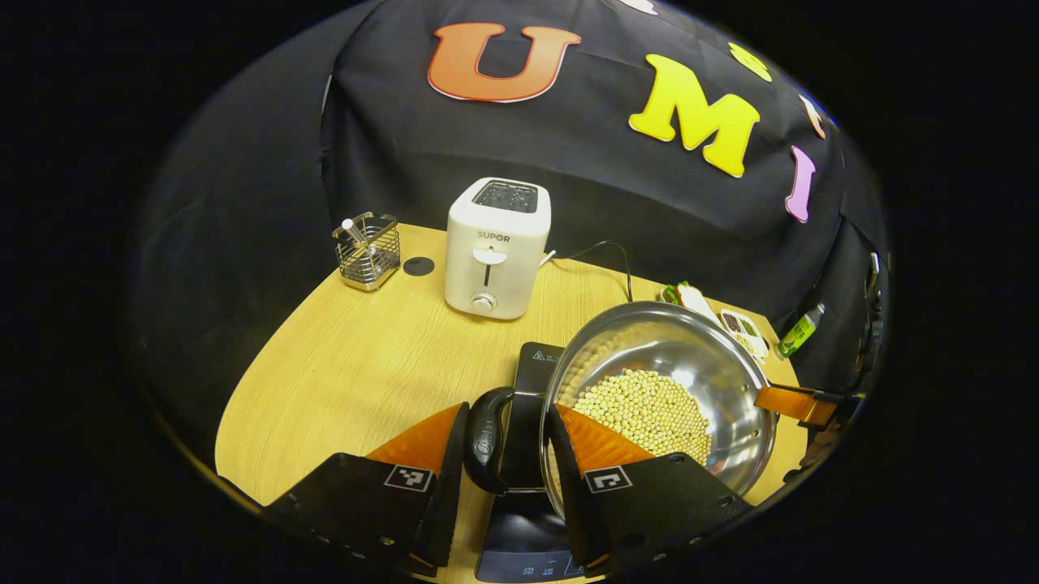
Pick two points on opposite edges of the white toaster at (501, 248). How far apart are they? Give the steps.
Real span ≈ 11.2 cm
Endpoints: (447, 240), (544, 256)
Span in the image = √((544 - 447)² + (256 - 240)²) = 98 px
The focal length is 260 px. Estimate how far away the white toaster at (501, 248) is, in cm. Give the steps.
Depth = focal length · real span / span in the image = 260 · 11.2 / 98 = 29.7 cm
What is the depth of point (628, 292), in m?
0.466
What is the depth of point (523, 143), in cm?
44.0
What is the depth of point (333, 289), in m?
0.321
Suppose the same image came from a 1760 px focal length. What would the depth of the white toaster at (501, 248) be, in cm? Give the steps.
Depth = focal length · real span / span in the image = 1760 · 11.2 / 98 = 201.1 cm
